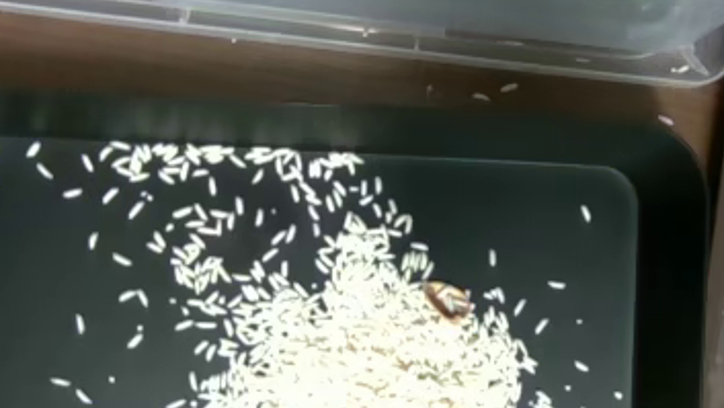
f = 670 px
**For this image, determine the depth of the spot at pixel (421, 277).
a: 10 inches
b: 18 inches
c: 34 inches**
a

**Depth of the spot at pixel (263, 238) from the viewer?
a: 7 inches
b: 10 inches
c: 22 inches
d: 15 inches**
b

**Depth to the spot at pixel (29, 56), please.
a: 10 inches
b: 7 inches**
a

